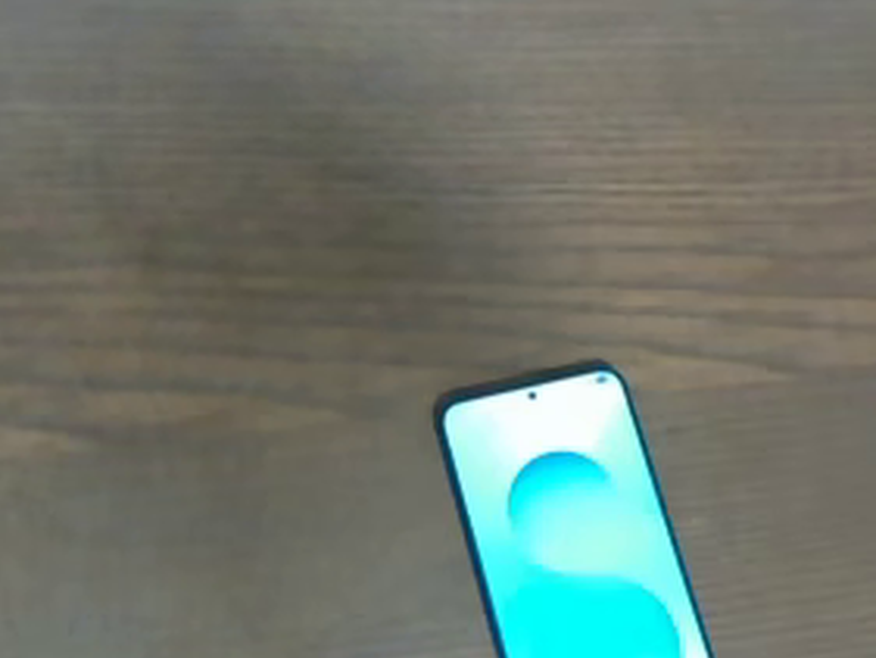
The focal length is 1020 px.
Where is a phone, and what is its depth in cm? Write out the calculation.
Pixel: (587, 600)
Edges: (490, 622), (681, 561)
Span in pixels = √((681 − 490)² + (622 − 561)²) = 201 px
Real span ≈ 7.4 cm
Distance from the camera = focal length × real span ÷ span in pixels = 1020 × 7.4 ÷ 201 = 37.6 cm
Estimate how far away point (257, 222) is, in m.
0.394
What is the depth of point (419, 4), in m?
0.440
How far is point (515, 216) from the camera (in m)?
0.416
